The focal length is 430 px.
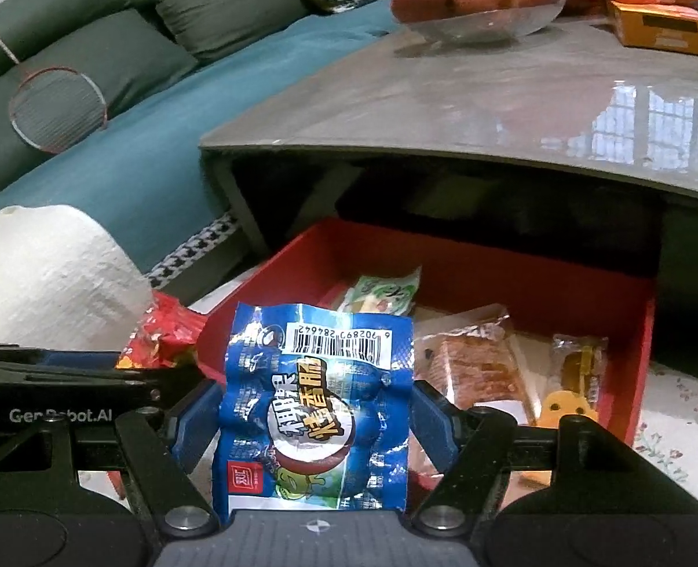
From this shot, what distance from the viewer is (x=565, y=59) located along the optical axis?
0.358 meters

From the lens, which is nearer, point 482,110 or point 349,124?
point 482,110

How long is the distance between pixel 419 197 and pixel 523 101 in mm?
114

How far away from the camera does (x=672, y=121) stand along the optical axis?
223mm

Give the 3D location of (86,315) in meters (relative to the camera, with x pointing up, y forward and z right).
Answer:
(-0.028, 0.340, -0.237)

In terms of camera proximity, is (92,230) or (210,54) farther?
(210,54)

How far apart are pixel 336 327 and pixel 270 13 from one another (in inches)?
49.92

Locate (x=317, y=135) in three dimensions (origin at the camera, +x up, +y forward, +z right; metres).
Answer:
(0.118, 0.329, -0.024)

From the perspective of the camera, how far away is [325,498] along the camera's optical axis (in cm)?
11.9

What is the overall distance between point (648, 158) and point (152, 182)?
0.418 meters

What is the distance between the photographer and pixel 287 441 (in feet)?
0.411

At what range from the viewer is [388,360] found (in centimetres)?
14.2

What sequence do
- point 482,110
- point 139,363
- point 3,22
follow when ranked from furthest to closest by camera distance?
point 3,22, point 482,110, point 139,363

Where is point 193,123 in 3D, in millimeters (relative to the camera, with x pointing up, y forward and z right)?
(185, 450, -175)

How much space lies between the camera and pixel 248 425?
12.6 cm

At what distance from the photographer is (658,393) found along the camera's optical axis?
237 millimetres

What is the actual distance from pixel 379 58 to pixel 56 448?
54.6cm

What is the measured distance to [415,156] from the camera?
272 millimetres

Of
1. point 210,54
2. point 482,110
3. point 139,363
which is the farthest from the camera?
point 210,54

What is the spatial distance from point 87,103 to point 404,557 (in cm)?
97.1

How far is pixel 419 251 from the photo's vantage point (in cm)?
34.2

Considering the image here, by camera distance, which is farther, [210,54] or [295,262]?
[210,54]

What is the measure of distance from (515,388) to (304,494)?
0.193 m
